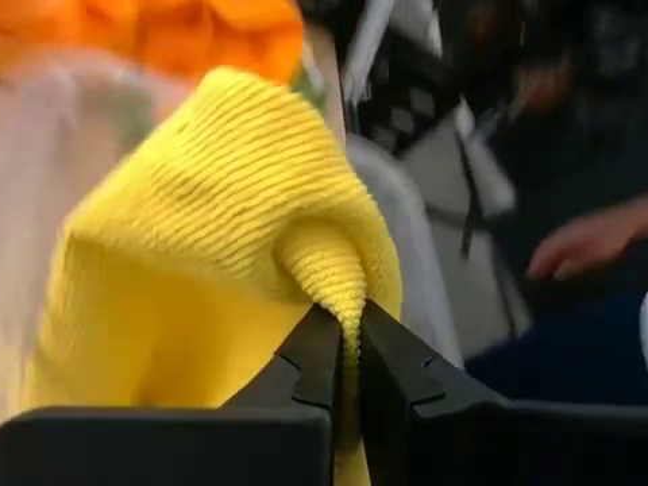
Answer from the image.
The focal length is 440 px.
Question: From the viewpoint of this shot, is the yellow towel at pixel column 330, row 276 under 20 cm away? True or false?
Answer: true

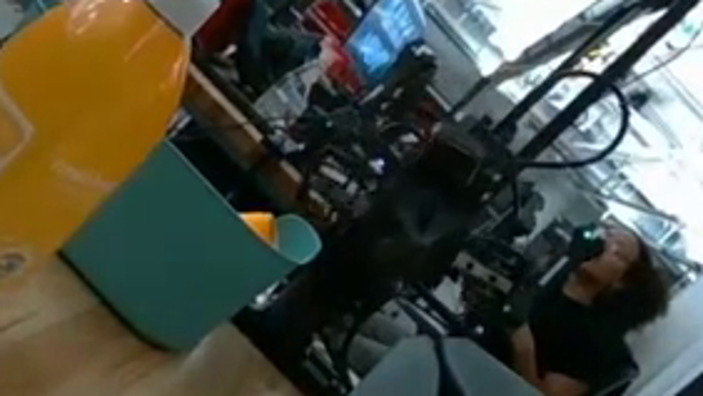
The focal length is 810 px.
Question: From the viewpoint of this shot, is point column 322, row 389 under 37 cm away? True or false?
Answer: false

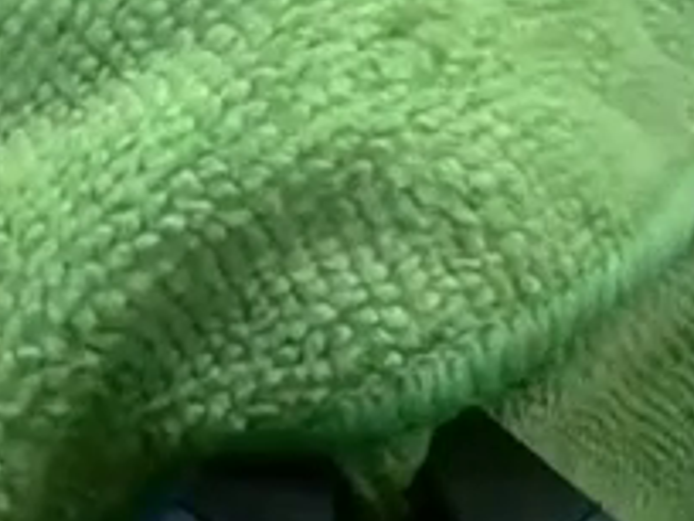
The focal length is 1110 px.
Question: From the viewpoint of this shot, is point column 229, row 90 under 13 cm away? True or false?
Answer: true

